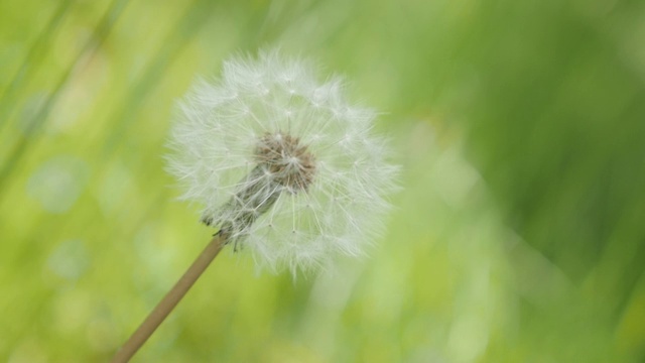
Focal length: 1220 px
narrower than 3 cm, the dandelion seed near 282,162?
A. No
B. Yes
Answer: A
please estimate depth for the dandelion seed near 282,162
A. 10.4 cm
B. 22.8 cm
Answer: B
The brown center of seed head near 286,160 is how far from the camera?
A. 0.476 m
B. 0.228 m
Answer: B
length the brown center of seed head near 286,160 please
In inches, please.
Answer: 0.5 in
